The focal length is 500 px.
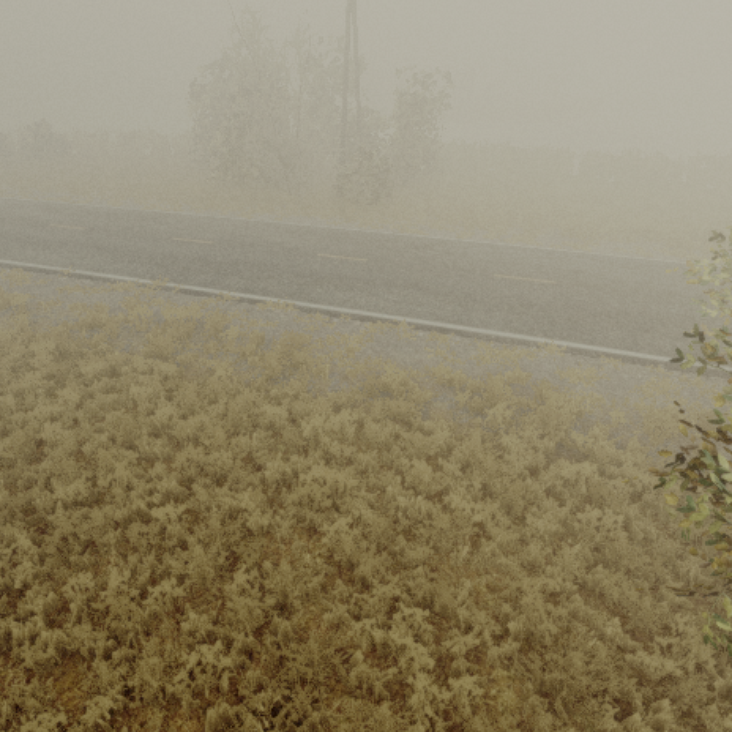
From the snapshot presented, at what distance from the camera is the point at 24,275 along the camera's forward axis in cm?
1532

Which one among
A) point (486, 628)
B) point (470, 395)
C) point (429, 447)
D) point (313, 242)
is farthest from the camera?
point (313, 242)

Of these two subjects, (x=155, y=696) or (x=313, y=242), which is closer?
(x=155, y=696)

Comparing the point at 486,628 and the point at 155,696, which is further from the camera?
the point at 486,628

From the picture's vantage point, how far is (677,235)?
19.3m

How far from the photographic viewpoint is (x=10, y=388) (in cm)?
1019

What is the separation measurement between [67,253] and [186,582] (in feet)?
48.4

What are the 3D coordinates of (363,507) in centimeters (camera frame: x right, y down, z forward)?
(-8, 219, 821)

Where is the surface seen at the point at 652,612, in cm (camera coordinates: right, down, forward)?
(350, 303, 698)

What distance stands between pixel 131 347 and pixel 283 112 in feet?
52.4

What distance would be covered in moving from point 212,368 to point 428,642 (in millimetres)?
7167

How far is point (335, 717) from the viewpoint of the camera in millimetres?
5907

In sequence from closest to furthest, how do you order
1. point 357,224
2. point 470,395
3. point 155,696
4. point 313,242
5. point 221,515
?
point 155,696 < point 221,515 < point 470,395 < point 313,242 < point 357,224

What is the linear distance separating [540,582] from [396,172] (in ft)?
78.4

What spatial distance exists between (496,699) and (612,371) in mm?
8044

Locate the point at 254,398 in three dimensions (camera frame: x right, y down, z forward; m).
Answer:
(-2.42, 0.66, 10.69)

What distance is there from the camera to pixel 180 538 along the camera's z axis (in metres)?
7.63

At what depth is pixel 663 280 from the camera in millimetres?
16298

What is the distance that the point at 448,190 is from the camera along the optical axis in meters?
25.1

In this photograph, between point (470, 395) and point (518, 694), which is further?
point (470, 395)

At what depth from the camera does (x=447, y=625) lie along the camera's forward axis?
7.03 m

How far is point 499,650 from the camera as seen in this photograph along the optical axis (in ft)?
21.6
